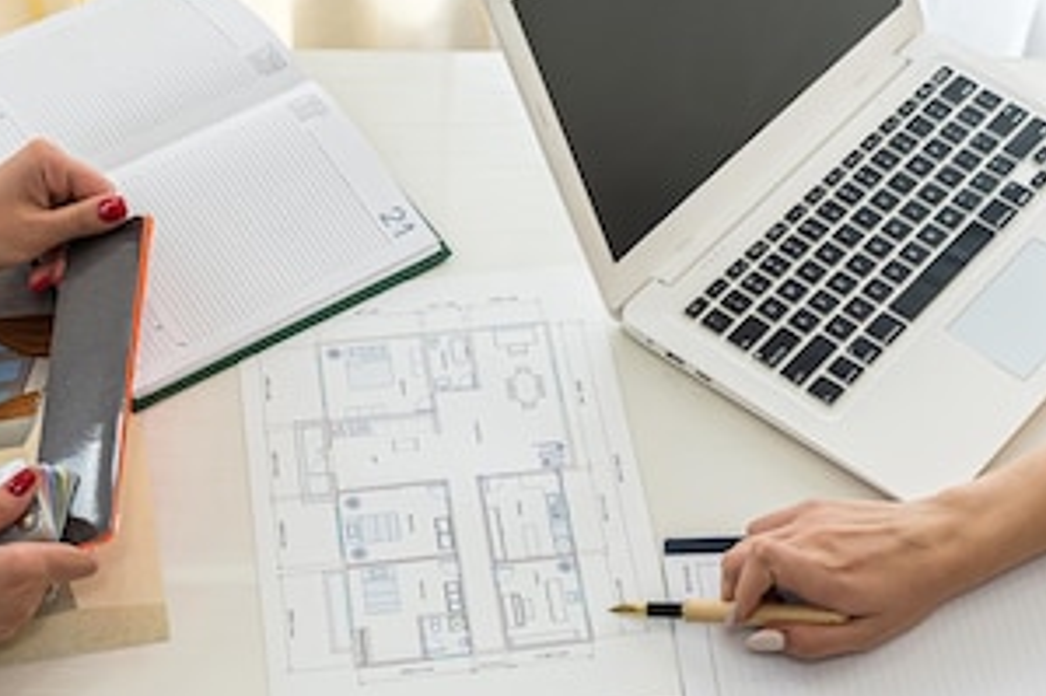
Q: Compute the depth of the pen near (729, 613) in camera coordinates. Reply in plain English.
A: The scene depth at the pen near (729, 613) is 1.36m.
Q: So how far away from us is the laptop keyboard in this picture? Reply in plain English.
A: From the viewpoint of this photo, the laptop keyboard is 1.51m away.
